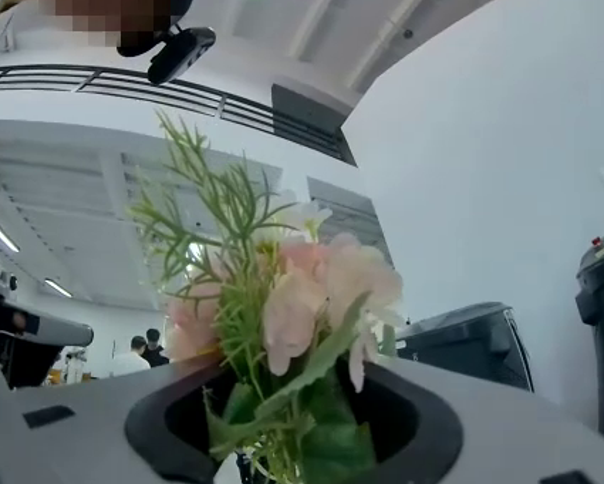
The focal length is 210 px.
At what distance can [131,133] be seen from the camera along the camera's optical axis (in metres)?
1.18

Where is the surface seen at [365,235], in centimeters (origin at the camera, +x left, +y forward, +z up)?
(-105.9, 349.3, 10.5)

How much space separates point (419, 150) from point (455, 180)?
47.6cm

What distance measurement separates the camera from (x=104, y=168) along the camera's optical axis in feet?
4.62

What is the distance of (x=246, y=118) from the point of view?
2.26 metres

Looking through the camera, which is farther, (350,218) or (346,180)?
(350,218)

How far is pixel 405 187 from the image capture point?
1815 millimetres

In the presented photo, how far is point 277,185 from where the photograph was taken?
178.6 centimetres

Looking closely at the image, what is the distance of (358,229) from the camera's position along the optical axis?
10.793 ft

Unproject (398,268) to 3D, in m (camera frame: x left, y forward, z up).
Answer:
(-0.828, 1.760, -0.225)

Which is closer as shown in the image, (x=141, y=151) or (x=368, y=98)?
(x=141, y=151)

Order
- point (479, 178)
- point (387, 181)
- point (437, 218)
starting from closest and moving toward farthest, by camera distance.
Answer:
point (479, 178) → point (437, 218) → point (387, 181)

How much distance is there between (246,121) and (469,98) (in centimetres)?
227.2

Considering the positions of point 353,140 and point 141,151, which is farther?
point 353,140

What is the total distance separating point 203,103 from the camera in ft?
6.62

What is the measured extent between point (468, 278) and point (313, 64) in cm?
556.7

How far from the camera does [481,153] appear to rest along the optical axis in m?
1.23

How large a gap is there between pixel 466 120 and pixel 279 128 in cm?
201.6

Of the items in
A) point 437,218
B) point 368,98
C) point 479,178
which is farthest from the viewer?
point 368,98

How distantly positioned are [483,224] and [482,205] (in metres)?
0.13

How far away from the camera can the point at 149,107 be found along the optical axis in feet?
4.49

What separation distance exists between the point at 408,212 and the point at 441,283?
0.66 metres

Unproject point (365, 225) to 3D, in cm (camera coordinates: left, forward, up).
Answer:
(-97.2, 320.2, 24.7)
